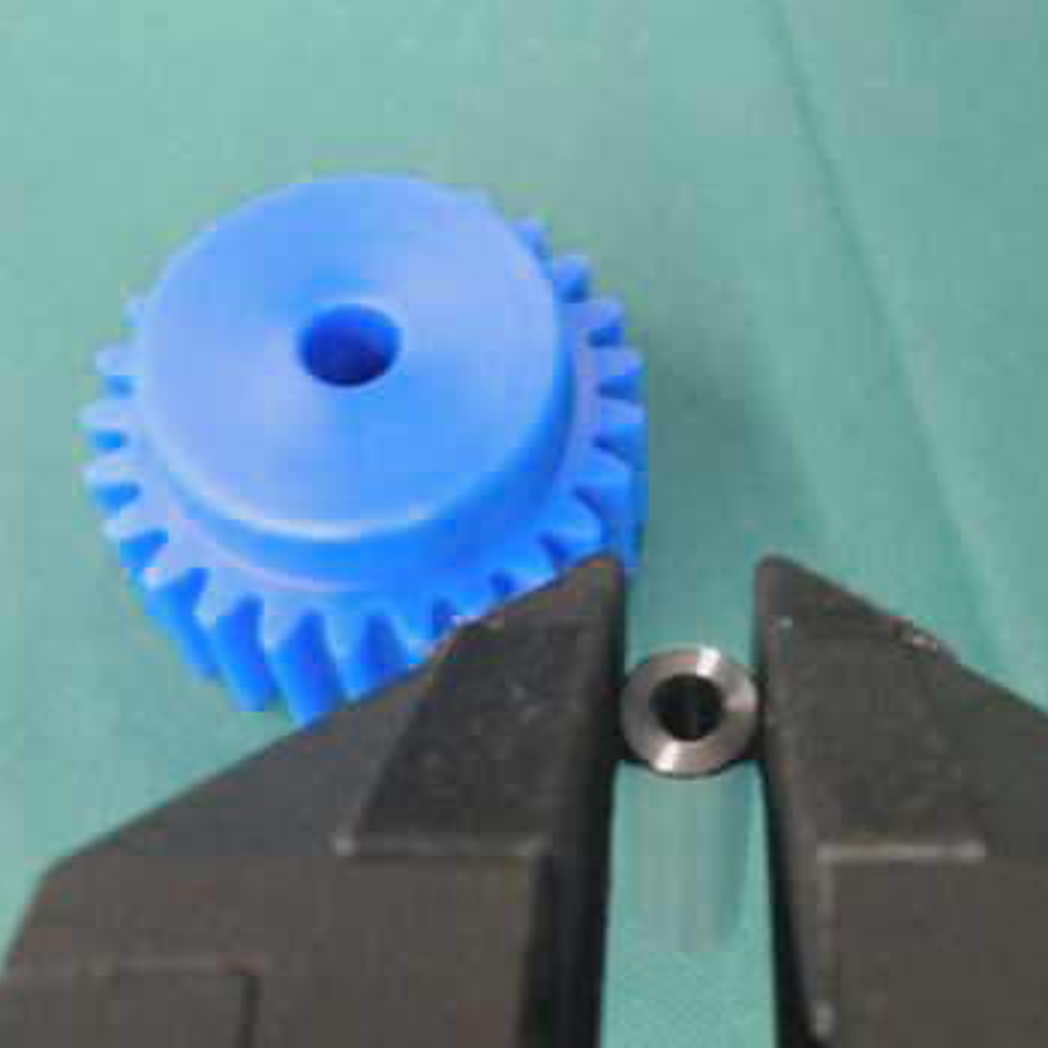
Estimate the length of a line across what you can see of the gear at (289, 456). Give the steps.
Real size ≈ 7.9 cm
Edge pixels: (111, 543), (614, 300)
Apparent size = √((614 - 111)² + (543 - 300)²) = 559 px
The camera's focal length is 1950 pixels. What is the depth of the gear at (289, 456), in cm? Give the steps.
Depth = focal length × real size / apparent size = 1950 × 7.9 / 559 = 27.6 cm
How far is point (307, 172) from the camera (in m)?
0.334
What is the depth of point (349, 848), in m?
0.095
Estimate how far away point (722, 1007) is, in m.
0.266
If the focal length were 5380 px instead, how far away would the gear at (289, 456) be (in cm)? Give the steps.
Depth = focal length × real size / apparent size = 5380 × 7.9 / 559 = 76.0 cm
